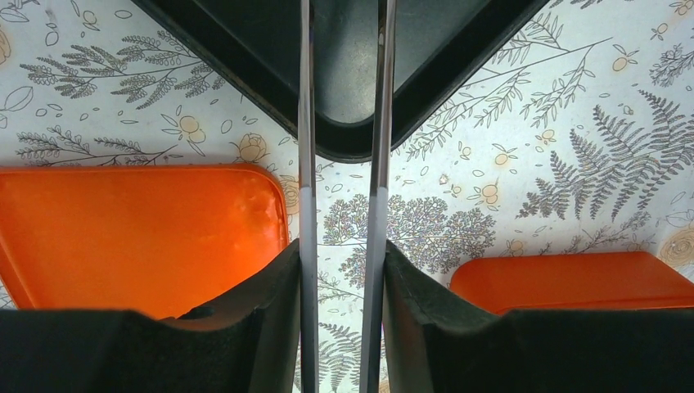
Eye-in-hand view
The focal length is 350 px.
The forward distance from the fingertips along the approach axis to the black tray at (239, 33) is 0.106 metres.
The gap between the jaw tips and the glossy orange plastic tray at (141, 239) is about 0.164 metres.
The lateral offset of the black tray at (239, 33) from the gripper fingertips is 0.056 metres left.
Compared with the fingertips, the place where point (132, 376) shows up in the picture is lower.
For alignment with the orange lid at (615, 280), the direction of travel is right.
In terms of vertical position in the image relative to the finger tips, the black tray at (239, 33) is further up.
